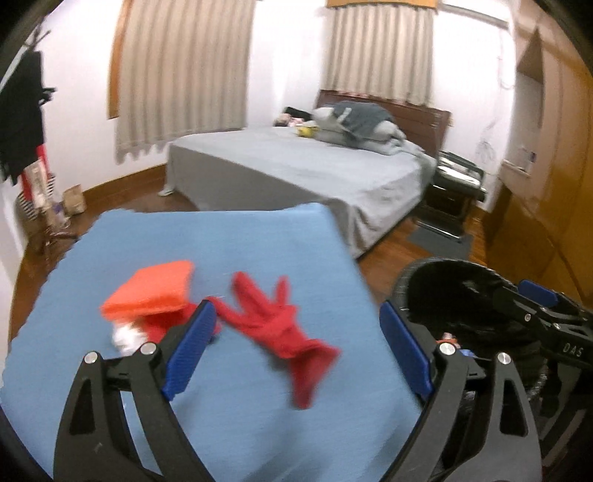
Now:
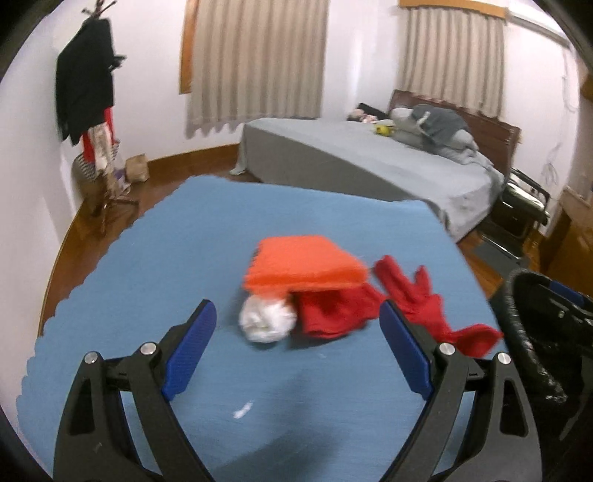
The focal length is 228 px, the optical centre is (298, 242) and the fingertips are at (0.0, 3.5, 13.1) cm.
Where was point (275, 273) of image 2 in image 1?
[116, 302]
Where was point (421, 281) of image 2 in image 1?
[280, 293]
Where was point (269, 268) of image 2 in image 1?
[114, 297]
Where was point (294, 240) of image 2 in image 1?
[154, 268]
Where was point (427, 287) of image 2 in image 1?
[283, 298]
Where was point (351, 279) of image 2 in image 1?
[171, 303]
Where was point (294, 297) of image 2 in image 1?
[145, 319]
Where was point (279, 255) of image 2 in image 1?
[129, 284]
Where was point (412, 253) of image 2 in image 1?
[282, 263]
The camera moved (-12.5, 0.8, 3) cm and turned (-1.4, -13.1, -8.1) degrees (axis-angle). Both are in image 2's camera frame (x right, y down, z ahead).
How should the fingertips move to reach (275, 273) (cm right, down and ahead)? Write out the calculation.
In image 1: (116, 302)
Lens distortion: too large to triangulate
Estimated depth ≈ 17.4 cm
Right of the camera = (x - centre x) × depth / focal length = (275 - 298) × 17.4 / 228 = -1.8 cm
Down from the camera = (y - centre y) × depth / focal length = (273 - 242) × 17.4 / 228 = 2.4 cm
From the fingertips = (right, down, depth) - fingertips = (-1.8, 2.4, 17.4) - (0.0, 3.5, 13.1) = (-1.8, -1.1, 4.3) cm
Between the fingers? no
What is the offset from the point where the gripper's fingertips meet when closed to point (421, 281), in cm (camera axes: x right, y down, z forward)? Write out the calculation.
In image 1: (280, 293)
Lens distortion: too large to triangulate
Estimated depth ≈ 25.9 cm
Right of the camera ≈ 15.8 cm
Down from the camera ≈ 5.0 cm
From the fingertips = (right, down, depth) - fingertips = (15.8, 5.0, 25.9) - (0.0, 3.5, 13.1) = (15.8, 1.5, 12.8) cm
Between the fingers? no
